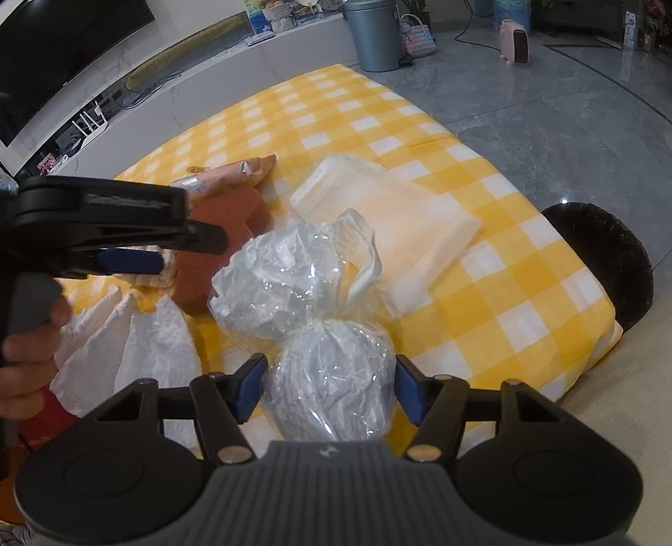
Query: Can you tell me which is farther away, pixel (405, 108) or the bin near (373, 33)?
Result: the bin near (373, 33)
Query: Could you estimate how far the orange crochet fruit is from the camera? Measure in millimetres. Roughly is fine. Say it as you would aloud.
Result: orange crochet fruit not visible
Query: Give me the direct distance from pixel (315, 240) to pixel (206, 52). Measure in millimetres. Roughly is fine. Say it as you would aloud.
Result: one thousand eight hundred twenty-eight millimetres
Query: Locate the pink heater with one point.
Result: (513, 41)
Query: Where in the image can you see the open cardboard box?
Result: not in frame
